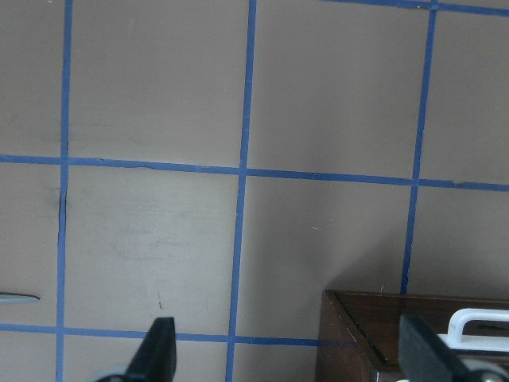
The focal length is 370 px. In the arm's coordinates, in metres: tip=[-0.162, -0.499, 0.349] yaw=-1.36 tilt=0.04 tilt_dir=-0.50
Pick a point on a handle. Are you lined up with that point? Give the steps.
Handle: at (455, 340)
Where the gripper would land: (259, 214)
Offset right in the image ≈ 0.187 m
Offset up in the image ≈ -0.103 m
Image right, in the arm's axes = (cos(yaw), sin(yaw)) = (cos(-1.36), sin(-1.36)) = (0.209, -0.978)
Image up, in the arm's axes = (-sin(yaw), cos(yaw)) = (0.978, 0.209)
Move = offset right * image right + offset up * image up = 0.187 * (0.209, -0.978) + (-0.103) * (0.978, 0.209) = (-0.062, -0.204) m
New position = tip + move = (-0.162, -0.499) + (-0.062, -0.204) = (-0.224, -0.703) m
Length of the move = sqrt((-0.062)^2 + (-0.204)^2) = 0.213 m
Lined up (within 0.02 m)? 0.213 >= 0.02, so no
